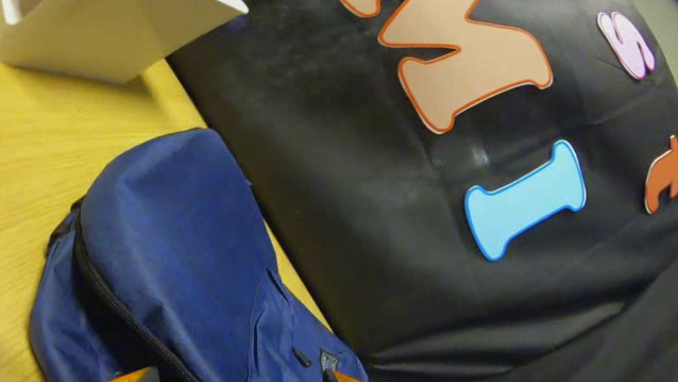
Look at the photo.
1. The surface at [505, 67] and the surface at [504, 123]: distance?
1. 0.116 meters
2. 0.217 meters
1.
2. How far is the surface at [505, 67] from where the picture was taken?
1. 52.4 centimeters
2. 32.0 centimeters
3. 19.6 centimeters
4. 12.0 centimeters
1.
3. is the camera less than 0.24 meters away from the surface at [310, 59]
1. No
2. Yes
1.
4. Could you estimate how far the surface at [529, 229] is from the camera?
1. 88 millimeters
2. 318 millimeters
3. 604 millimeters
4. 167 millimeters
3.
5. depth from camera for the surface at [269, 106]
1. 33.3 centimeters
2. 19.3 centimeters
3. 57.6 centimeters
3.
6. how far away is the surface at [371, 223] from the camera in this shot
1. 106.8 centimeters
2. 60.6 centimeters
2.
